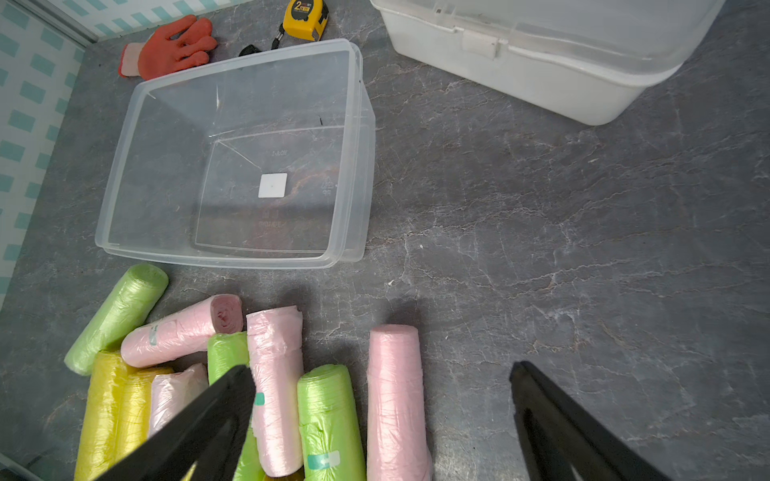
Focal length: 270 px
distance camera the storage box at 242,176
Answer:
Maybe 37.7 cm.
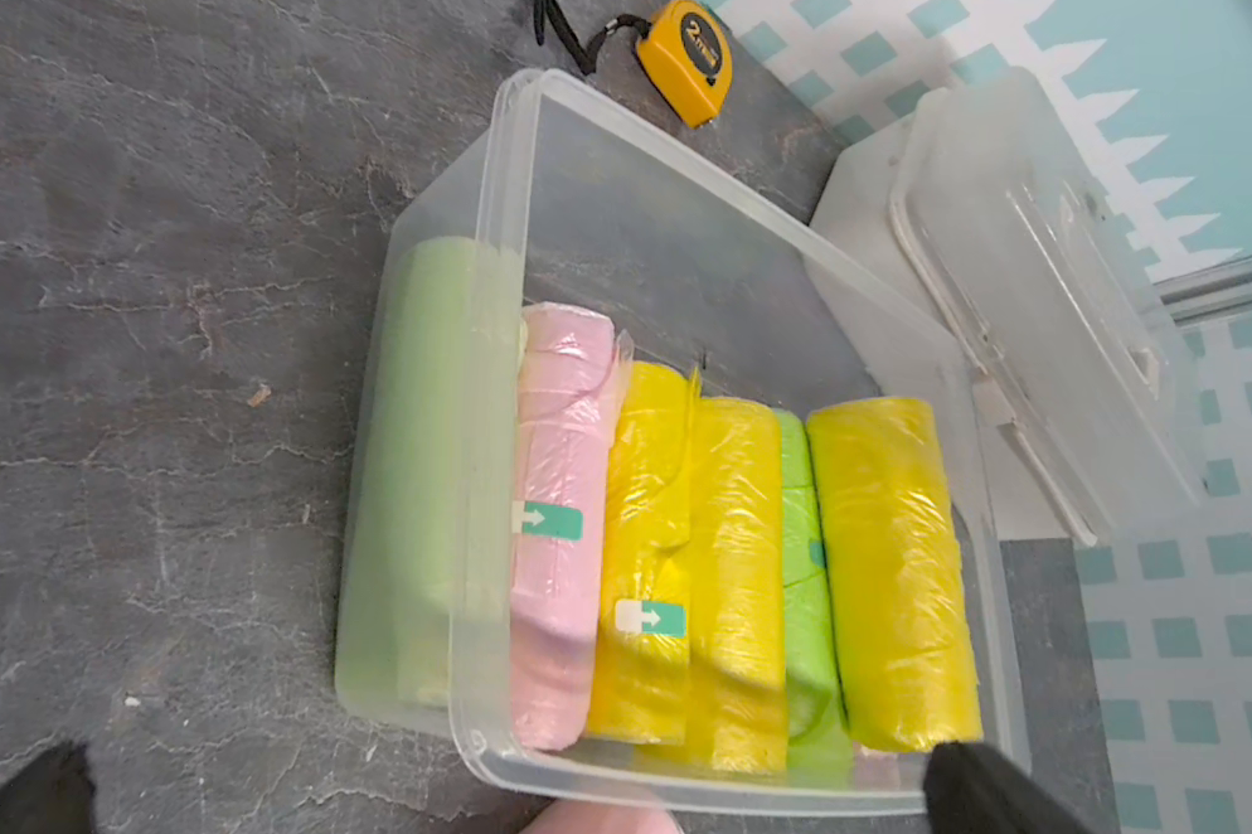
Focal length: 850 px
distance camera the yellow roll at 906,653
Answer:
Maybe 33.2 cm.
